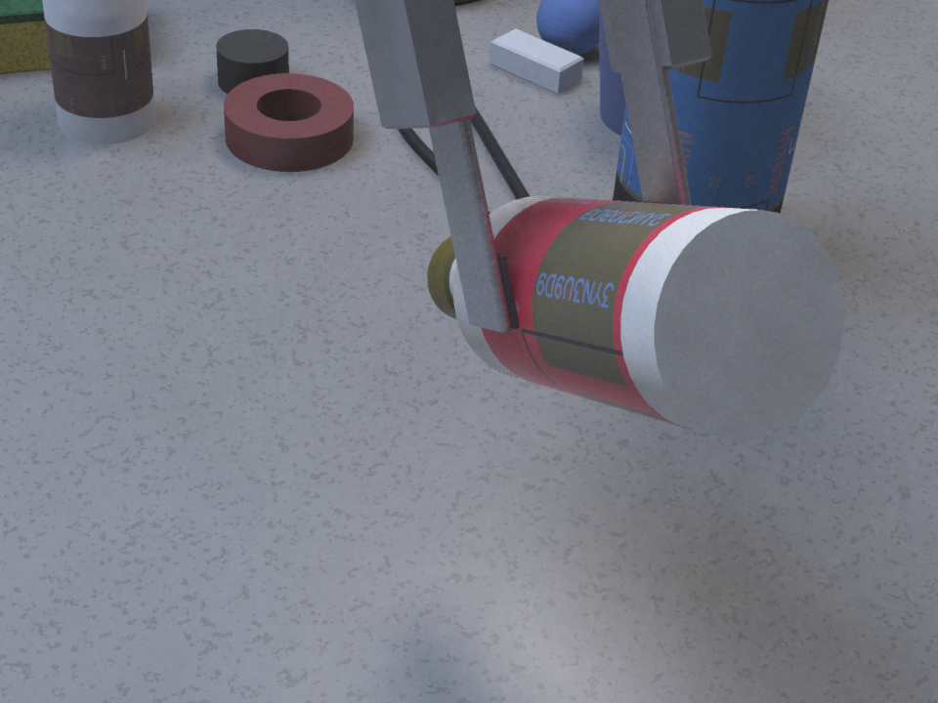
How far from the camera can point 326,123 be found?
0.74 meters

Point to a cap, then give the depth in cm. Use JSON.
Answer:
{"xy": [249, 57], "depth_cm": 78.3}

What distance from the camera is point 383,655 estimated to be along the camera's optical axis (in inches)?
20.06

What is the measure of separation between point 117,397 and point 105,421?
0.01m

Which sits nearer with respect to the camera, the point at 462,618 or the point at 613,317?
the point at 613,317

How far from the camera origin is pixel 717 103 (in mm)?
618

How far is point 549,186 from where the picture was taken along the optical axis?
74.4 centimetres

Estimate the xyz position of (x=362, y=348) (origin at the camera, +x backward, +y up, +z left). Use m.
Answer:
(-0.637, 0.001, 0.045)

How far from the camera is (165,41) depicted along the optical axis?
32.92 inches

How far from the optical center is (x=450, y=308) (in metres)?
0.49

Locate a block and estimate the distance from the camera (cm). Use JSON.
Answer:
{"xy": [536, 61], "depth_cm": 81.4}

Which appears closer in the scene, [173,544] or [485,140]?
[173,544]

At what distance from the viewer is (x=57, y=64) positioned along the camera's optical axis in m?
0.73

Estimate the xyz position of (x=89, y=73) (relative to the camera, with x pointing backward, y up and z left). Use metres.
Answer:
(-0.725, 0.133, 0.182)

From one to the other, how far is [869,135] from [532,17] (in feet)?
0.69

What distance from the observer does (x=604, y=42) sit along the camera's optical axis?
76.4cm

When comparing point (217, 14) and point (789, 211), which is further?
point (217, 14)

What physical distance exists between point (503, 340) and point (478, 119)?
36.5 cm

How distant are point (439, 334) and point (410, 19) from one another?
27.2cm
